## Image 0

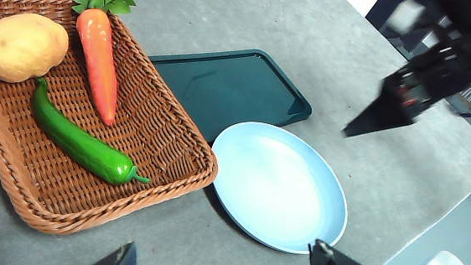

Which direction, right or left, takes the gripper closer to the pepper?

left

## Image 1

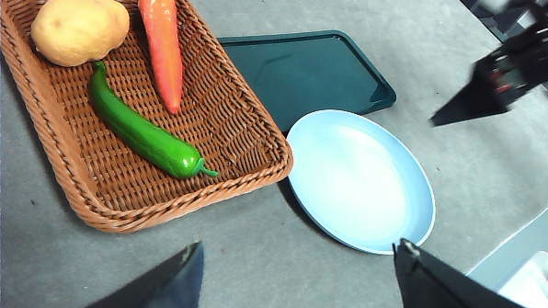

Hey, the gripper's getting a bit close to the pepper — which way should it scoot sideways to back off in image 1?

right

